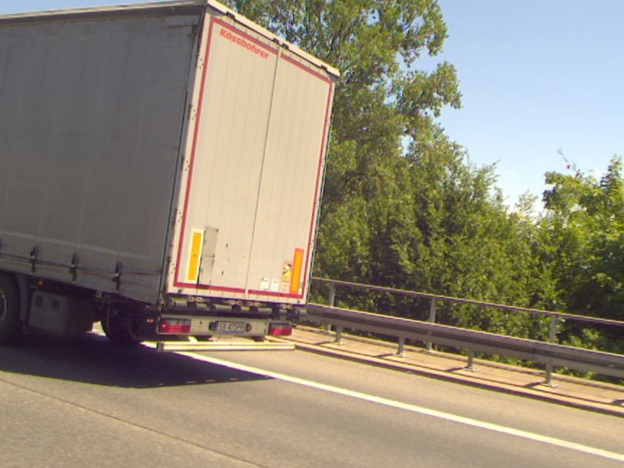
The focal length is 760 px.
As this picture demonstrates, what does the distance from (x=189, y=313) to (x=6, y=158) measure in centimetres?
337

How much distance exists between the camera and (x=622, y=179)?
21.0 metres

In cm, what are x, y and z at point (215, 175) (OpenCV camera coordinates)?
(-96, -56, 767)

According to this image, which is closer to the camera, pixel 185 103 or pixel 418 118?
pixel 185 103

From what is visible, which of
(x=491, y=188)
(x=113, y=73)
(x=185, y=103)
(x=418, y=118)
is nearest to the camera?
(x=185, y=103)

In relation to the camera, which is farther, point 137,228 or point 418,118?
point 418,118

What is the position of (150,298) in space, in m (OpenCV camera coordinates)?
(-1.67, 0.65, 7.98)

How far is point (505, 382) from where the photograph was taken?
1156 centimetres

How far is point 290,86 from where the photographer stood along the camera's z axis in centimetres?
788

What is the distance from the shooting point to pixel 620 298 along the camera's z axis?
15.3 m

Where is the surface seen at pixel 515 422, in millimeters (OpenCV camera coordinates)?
(2413, 2136, 8791)

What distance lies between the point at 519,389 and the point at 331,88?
216 inches

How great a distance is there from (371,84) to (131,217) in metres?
3.21

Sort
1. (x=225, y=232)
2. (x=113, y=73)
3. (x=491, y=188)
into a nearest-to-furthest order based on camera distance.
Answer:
(x=225, y=232) → (x=113, y=73) → (x=491, y=188)

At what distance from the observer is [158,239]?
26.4 ft

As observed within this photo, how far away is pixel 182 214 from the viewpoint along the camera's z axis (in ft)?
25.7

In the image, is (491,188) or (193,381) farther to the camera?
(491,188)

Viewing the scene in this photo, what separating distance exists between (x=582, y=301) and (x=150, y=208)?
1156 centimetres

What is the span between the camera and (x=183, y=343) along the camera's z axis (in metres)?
8.75

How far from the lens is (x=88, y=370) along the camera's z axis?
8655mm

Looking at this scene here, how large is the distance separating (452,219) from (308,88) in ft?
29.5

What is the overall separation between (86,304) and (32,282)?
1.45m

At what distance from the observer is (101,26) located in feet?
29.3
